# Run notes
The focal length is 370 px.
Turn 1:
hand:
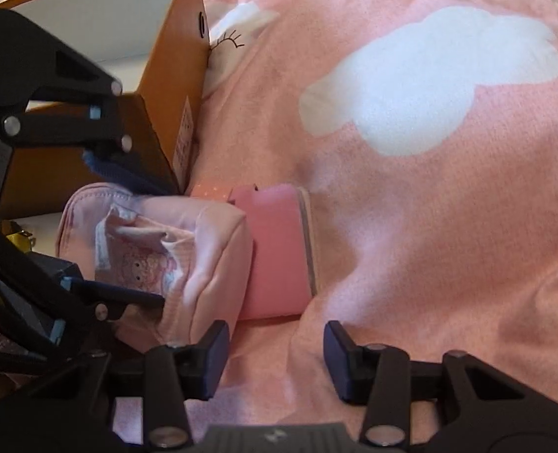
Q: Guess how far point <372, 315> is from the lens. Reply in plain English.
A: 14.6 centimetres.
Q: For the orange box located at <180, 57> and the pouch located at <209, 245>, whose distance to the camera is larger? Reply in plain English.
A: Farther: the orange box
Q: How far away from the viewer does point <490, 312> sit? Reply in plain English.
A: 12.7 centimetres or so.
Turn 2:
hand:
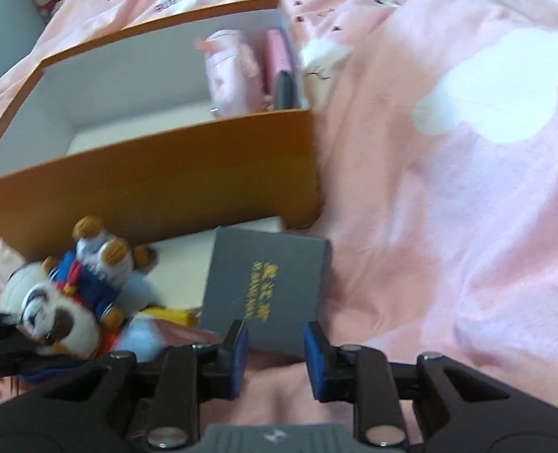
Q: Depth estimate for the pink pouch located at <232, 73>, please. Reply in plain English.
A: Maybe 31.3 centimetres.
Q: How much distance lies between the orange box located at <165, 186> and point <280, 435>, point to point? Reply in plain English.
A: That's roughly 21.9 centimetres.
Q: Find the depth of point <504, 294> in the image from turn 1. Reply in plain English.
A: Roughly 12.5 centimetres from the viewpoint.
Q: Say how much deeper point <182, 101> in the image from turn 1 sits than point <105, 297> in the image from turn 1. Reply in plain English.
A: About 10.2 centimetres.
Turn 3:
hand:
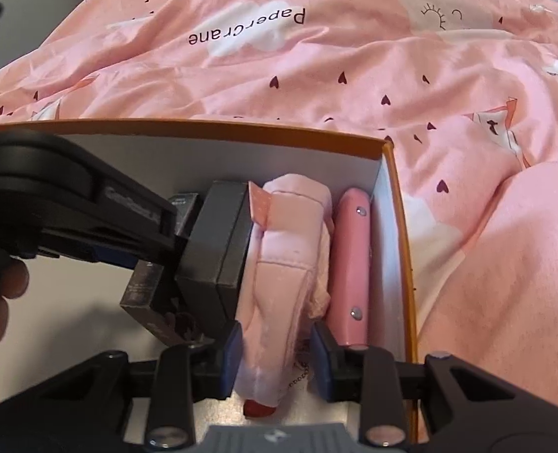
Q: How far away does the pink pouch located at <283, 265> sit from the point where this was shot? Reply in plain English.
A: Roughly 18.1 centimetres from the viewpoint.
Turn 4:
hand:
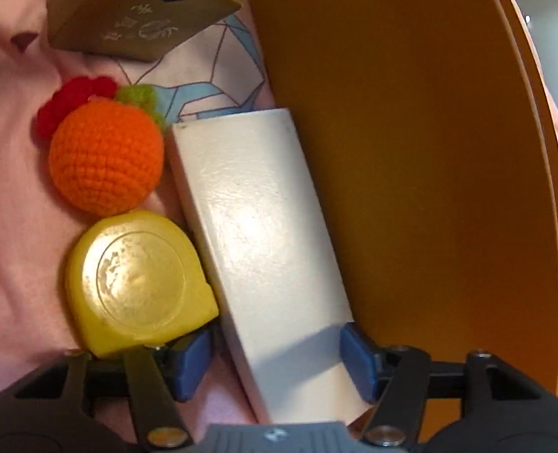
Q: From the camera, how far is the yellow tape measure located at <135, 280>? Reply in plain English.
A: Looks like 11.2 centimetres.
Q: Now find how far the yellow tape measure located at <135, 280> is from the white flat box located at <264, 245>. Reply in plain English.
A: The distance is about 5.1 centimetres.
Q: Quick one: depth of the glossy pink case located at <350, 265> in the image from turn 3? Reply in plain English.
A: Around 18.6 centimetres.
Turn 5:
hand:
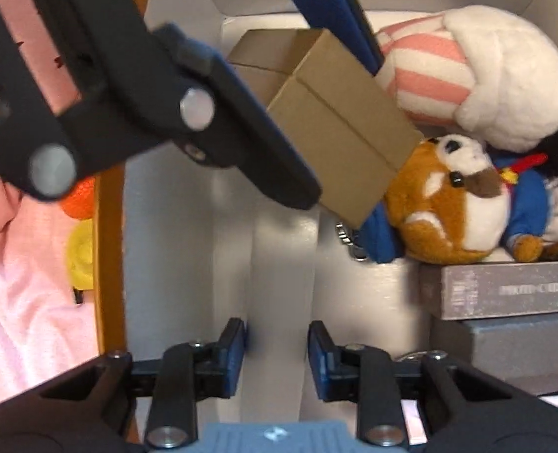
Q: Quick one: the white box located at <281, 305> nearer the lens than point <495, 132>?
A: Yes
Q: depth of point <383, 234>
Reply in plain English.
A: It's about 16.6 centimetres away.
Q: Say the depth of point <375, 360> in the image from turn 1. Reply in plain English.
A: I'd say 9.5 centimetres.
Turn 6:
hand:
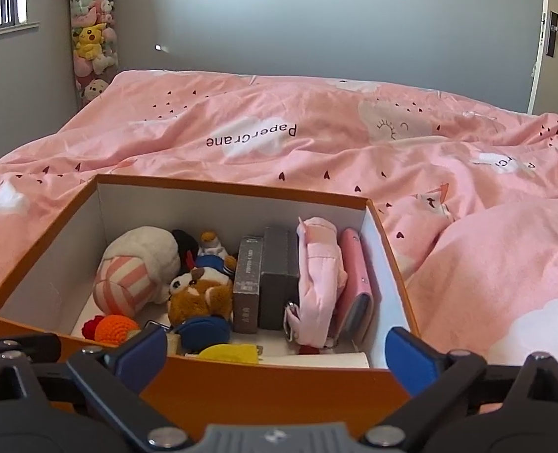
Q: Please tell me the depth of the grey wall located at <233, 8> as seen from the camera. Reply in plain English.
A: I'd say 170.4 centimetres.
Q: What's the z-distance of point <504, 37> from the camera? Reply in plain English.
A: Maybe 152.3 centimetres.
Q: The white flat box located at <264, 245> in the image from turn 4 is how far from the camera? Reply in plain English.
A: Estimated at 14.1 centimetres.
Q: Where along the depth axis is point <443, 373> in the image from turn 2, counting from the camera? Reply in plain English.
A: Close to 7.7 centimetres.
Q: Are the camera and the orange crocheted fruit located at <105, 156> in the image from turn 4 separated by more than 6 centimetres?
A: Yes
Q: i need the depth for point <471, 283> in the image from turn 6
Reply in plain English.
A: It's 31.5 centimetres away.
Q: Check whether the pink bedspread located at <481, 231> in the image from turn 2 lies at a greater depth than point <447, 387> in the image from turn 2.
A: Yes
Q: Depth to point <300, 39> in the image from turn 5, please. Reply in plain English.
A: Its depth is about 10.0 centimetres.
